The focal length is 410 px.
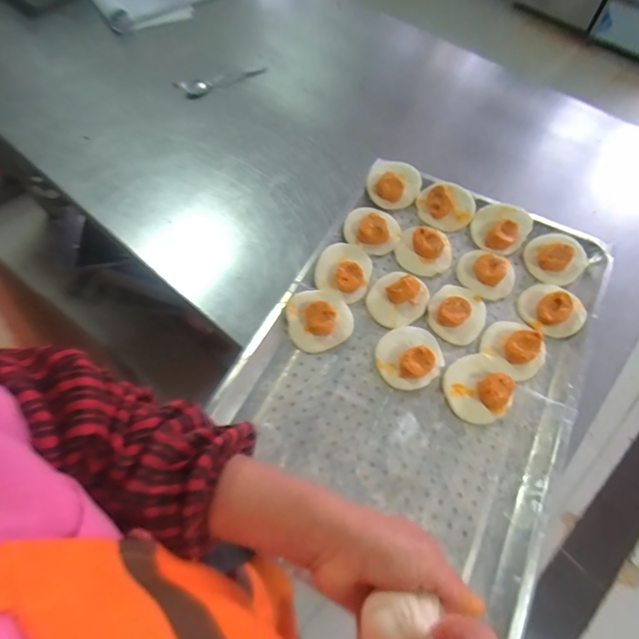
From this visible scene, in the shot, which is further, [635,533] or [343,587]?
[635,533]

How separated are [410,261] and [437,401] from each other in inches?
8.31

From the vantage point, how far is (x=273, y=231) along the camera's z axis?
2.070 feet

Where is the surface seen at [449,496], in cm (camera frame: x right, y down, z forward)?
(14.2, 19.4, 44.5)

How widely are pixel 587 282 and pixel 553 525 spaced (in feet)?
2.357

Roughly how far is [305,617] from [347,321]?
91.0cm

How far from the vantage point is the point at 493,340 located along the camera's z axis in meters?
0.533

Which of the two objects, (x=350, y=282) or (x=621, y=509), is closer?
(x=350, y=282)

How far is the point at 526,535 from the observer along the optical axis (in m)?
0.419

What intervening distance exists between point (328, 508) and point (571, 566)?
1111 millimetres

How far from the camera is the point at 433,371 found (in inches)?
20.15

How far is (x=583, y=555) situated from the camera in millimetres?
1022

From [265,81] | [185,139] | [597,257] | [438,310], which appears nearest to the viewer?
[438,310]

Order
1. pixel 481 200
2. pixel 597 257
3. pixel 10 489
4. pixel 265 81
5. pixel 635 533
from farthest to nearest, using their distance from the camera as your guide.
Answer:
pixel 635 533, pixel 265 81, pixel 481 200, pixel 597 257, pixel 10 489

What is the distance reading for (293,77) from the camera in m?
0.870

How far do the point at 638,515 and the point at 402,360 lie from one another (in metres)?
1.021

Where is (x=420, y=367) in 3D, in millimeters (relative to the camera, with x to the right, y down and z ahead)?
(122, 58, 491)

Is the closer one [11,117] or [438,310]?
[438,310]

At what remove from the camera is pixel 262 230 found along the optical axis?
0.634 m

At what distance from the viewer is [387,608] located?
0.226 meters

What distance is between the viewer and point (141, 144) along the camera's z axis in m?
0.727

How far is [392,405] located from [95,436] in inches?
13.32

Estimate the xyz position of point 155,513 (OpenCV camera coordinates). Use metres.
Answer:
(-0.098, 0.116, 0.243)
